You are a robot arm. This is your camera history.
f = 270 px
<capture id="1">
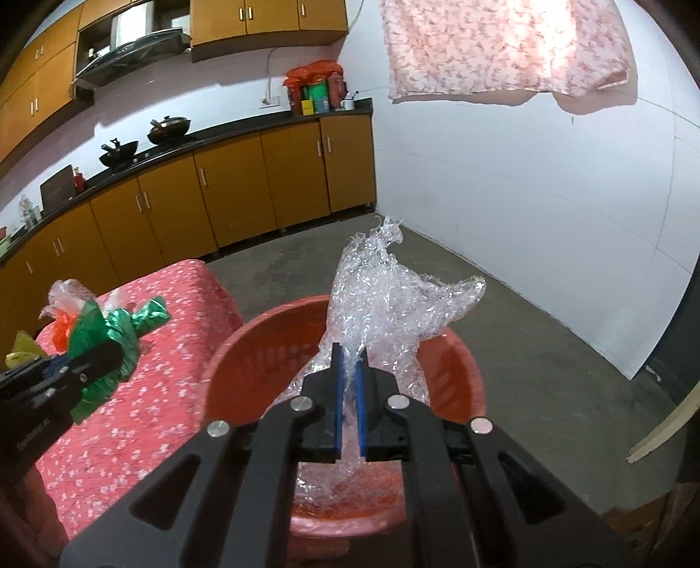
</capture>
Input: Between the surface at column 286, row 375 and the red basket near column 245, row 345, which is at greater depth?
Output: The surface at column 286, row 375
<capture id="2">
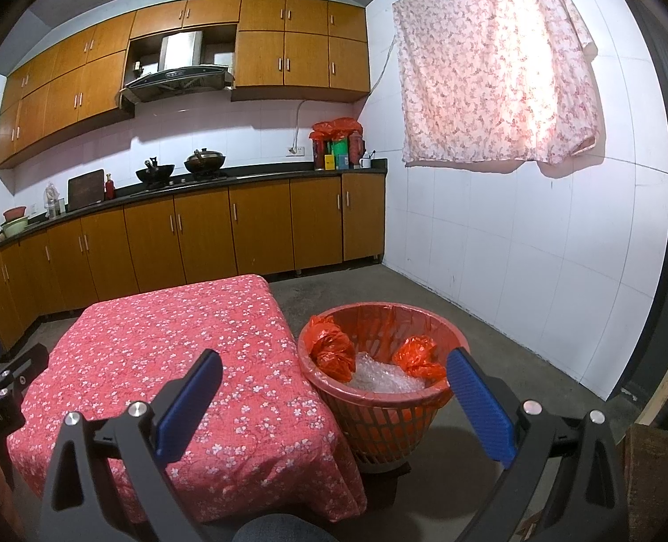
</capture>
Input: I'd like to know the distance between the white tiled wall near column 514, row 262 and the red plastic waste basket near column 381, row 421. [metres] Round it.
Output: Around 1.1 metres
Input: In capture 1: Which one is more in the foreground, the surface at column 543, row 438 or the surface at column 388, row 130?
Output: The surface at column 543, row 438
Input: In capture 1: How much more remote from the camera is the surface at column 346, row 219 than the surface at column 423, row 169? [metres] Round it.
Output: Around 0.6 metres
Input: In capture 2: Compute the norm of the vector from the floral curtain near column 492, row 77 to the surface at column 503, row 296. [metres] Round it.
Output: Around 1.1 metres
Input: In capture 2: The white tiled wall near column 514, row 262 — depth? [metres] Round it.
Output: Around 1.1 metres
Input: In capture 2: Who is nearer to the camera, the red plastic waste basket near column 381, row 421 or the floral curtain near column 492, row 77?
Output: The red plastic waste basket
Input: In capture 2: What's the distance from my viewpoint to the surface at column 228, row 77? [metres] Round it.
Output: Around 1.6 metres
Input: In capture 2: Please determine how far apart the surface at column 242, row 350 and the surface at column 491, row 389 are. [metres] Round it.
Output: Around 0.4 metres
